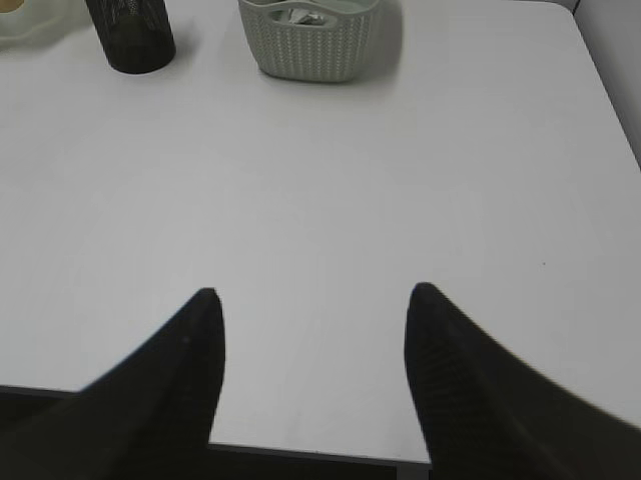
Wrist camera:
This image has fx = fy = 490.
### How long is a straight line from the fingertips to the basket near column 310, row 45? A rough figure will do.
roughly 17 inches

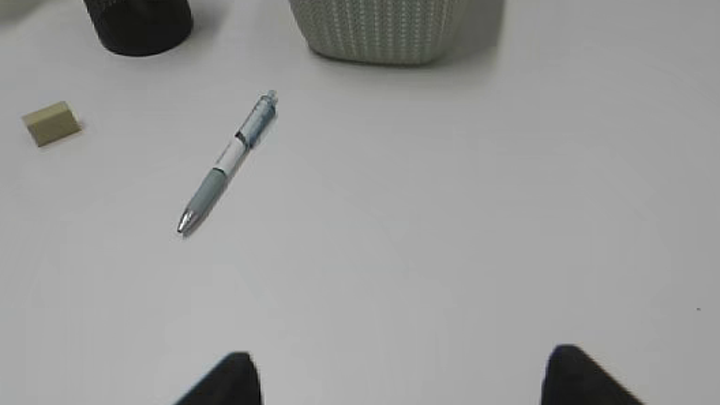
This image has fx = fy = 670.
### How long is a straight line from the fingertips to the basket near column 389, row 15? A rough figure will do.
roughly 17 inches

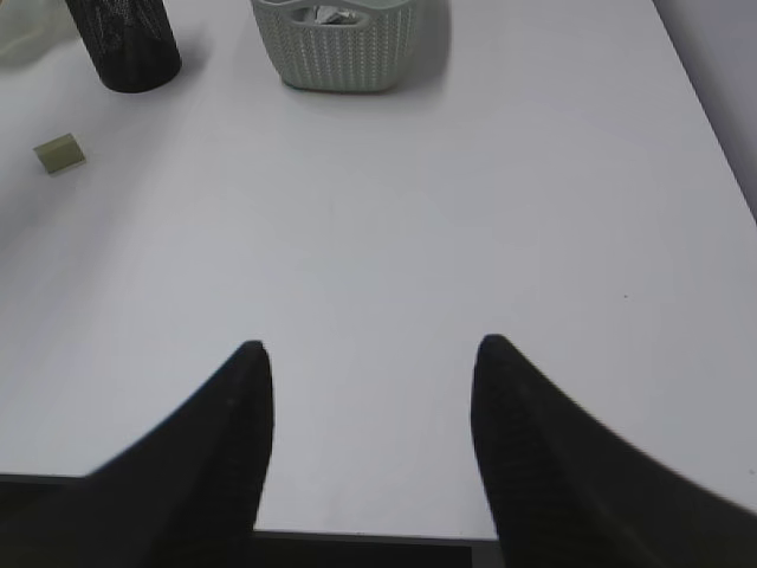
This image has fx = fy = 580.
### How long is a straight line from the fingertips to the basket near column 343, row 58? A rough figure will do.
roughly 17 inches

